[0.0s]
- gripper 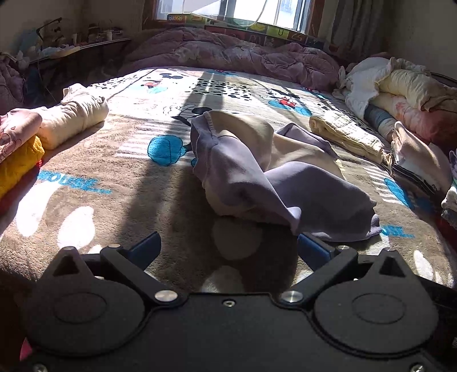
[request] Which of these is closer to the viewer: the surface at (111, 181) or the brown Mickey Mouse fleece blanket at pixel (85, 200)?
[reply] the brown Mickey Mouse fleece blanket at pixel (85, 200)
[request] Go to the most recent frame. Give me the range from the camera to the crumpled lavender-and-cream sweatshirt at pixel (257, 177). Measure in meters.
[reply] roughly 0.251 meters
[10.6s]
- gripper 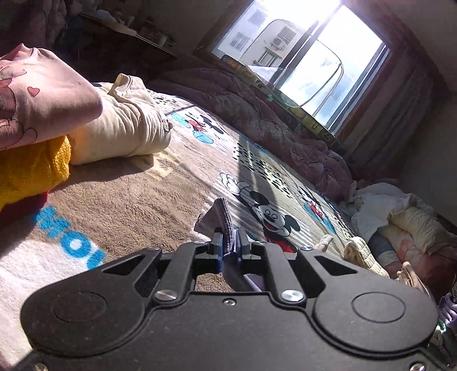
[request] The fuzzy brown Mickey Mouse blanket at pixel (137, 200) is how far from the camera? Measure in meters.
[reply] roughly 0.253 meters
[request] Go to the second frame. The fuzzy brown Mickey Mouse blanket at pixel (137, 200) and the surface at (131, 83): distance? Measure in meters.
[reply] roughly 0.227 meters
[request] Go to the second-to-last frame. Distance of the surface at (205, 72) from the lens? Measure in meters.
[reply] roughly 1.107 meters
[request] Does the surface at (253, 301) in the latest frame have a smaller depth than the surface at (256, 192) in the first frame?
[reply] yes
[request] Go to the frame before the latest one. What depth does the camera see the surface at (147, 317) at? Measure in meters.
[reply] roughly 0.049 meters
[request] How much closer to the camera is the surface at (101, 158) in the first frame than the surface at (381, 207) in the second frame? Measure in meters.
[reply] 0.668 meters
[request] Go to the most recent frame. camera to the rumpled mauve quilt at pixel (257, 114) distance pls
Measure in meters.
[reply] roughly 1.460 meters
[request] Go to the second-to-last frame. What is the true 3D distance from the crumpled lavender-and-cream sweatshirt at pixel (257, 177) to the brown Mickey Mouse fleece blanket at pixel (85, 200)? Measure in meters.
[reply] roughly 0.260 meters
